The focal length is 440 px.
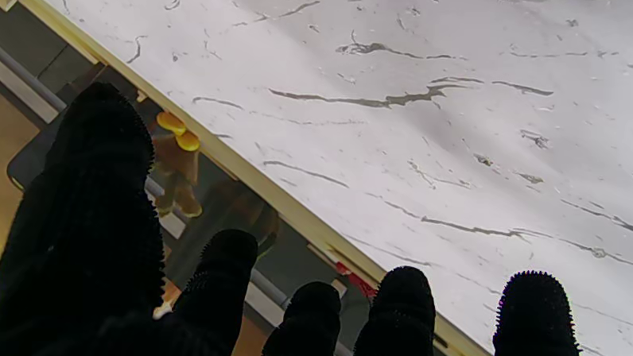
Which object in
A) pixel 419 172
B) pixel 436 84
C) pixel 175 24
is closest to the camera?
pixel 436 84

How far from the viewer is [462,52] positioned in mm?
136

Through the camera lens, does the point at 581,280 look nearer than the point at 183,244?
Yes

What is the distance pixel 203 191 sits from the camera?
678 mm

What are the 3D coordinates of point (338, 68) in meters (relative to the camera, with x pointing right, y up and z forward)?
(0.009, 0.048, 0.189)

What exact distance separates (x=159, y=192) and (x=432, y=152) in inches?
22.27

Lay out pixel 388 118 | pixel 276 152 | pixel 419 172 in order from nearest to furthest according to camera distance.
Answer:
pixel 388 118
pixel 419 172
pixel 276 152

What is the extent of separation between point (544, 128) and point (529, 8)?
1.69 inches

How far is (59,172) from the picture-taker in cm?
6.9

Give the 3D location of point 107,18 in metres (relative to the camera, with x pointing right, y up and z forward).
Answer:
(-0.193, 0.148, 0.377)

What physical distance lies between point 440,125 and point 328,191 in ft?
0.539

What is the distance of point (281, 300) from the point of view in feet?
2.195

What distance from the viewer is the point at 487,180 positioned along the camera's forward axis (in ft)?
0.596

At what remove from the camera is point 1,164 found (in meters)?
0.688

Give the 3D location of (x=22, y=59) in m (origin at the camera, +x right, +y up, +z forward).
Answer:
(-0.535, 0.215, 0.728)

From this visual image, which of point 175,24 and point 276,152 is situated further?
point 276,152

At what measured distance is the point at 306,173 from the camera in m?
0.332

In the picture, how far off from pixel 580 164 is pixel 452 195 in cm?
7.1

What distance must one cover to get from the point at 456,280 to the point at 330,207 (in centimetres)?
11.0

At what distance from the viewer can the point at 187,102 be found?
41.2cm

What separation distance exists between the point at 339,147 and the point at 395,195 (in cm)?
4.2

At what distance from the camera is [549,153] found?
0.148 meters

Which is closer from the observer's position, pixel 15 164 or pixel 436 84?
pixel 436 84
